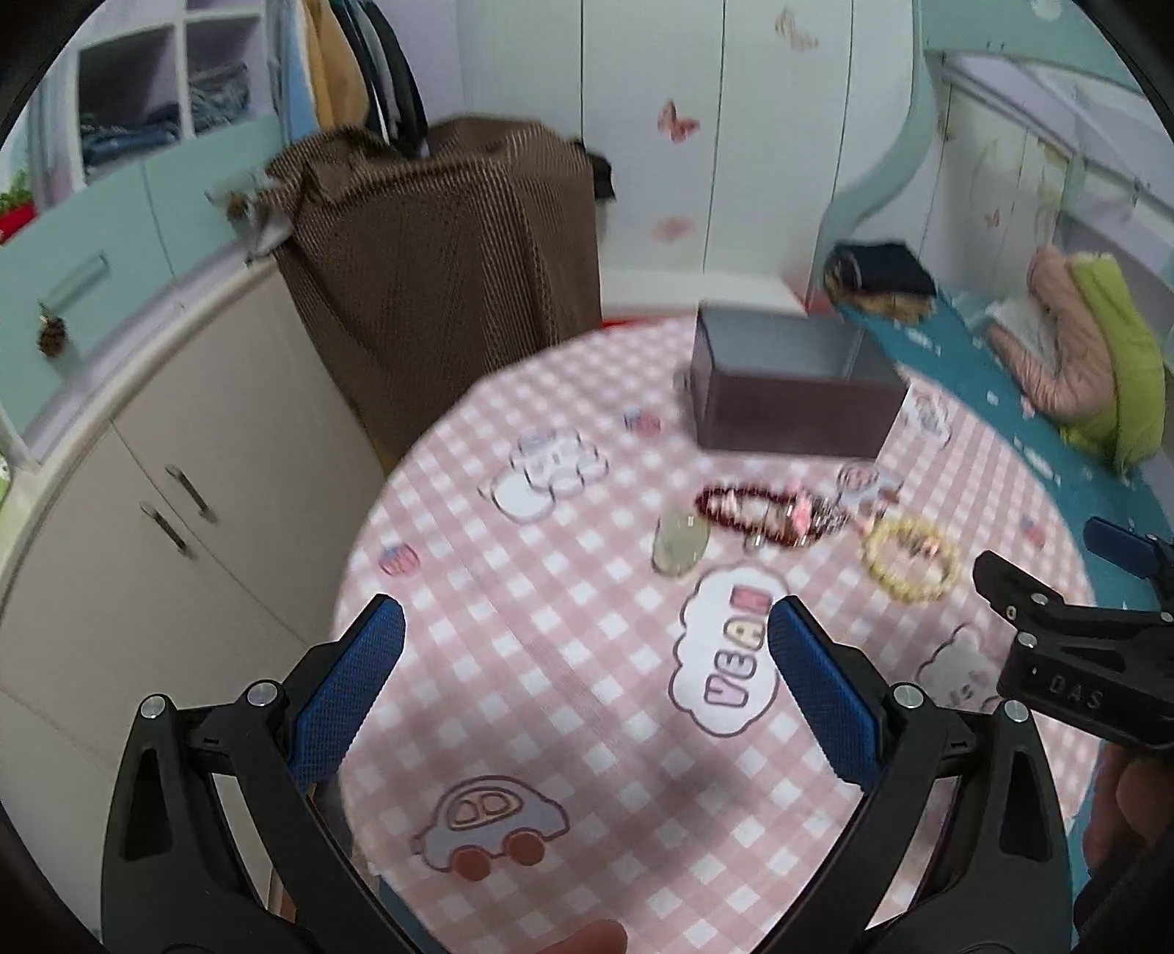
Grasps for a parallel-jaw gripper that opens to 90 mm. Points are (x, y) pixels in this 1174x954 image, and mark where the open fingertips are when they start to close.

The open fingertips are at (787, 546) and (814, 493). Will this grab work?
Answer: Yes

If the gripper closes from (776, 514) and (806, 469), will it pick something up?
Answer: No

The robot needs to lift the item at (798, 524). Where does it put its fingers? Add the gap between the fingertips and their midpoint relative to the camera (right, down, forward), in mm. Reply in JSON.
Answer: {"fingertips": [[778, 534], [817, 498]], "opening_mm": 45, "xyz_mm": [130, 27, 256]}

